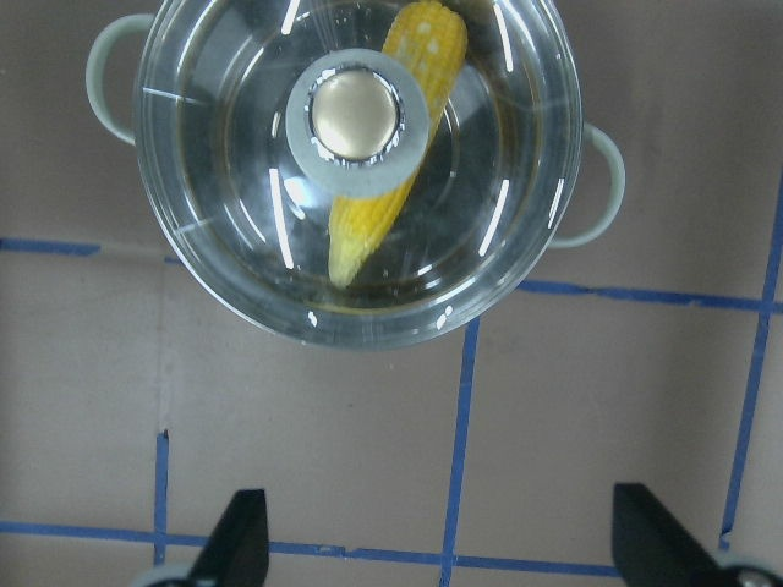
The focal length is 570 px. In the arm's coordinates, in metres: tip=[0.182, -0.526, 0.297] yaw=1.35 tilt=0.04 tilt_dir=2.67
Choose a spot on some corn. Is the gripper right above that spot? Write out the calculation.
Corn: pixel (366, 220)
Spot straight below the gripper: (406, 339)
Offset right in the picture ~ -0.026 m
Offset up in the picture ~ 0.090 m
Picture right, in the arm's axes = (cos(yaw), sin(yaw)) = (cos(1.35), sin(1.35)) = (0.219, 0.976)
Picture up, in the arm's axes = (-sin(yaw), cos(yaw)) = (-0.976, 0.219)
Move = offset right * picture right + offset up * picture up = -0.026 * (0.219, 0.976) + 0.090 * (-0.976, 0.219) = (-0.094, -0.006) m
New position = tip + move = (0.182, -0.526) + (-0.094, -0.006) = (0.088, -0.532) m
Length of the move = sqrt((-0.094)**2 + (-0.006)**2) = 0.094 m
Lined up (within 0.02 m)? 0.094 >= 0.02, so no
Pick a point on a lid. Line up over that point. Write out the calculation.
Lid: pixel (489, 184)
Spot straight below the gripper: (406, 339)
Offset right in the picture ~ 0.057 m
Offset up in the picture ~ 0.115 m
Picture right, in the arm's axes = (cos(yaw), sin(yaw)) = (cos(1.35), sin(1.35)) = (0.219, 0.976)
Picture up, in the arm's axes = (-sin(yaw), cos(yaw)) = (-0.976, 0.219)
Move = offset right * picture right + offset up * picture up = 0.057 * (0.219, 0.976) + 0.115 * (-0.976, 0.219) = (-0.100, 0.081) m
New position = tip + move = (0.182, -0.526) + (-0.100, 0.081) = (0.082, -0.445) m
Length of the move = sqrt((-0.100)**2 + 0.081**2) = 0.129 m
Lined up before moving (within 0.02 m)? 0.129 >= 0.02, so no
